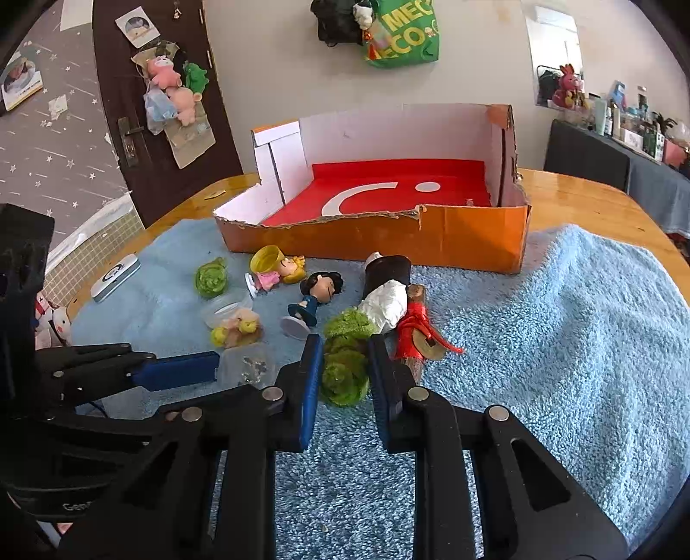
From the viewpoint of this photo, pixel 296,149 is 363 mm away.
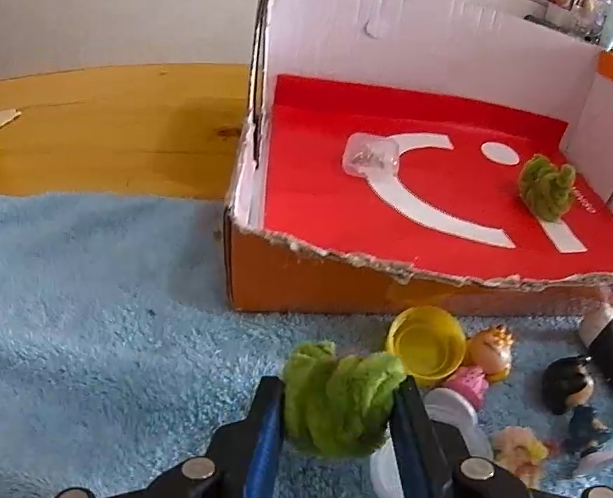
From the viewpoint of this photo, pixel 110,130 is 302 mm away.
